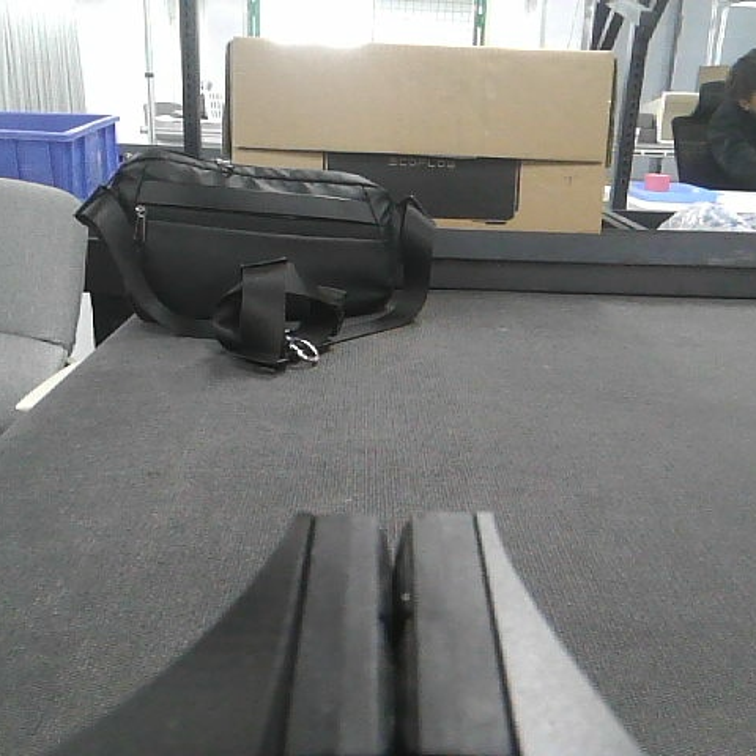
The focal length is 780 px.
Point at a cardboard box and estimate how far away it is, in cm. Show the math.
Position in the image: (493, 133)
Endpoints: (225, 127), (606, 142)
Apparent span = sqrt((606 - 225)^2 + (142 - 127)^2) = 381 px
Real span ≈ 45.1 cm
Depth = focal length * real span / apparent span = 780 * 45.1 / 381 = 92.3 cm
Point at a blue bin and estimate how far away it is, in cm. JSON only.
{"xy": [66, 150], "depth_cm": 144.3}
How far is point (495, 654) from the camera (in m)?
0.079
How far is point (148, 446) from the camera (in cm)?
53.3
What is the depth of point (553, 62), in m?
0.906
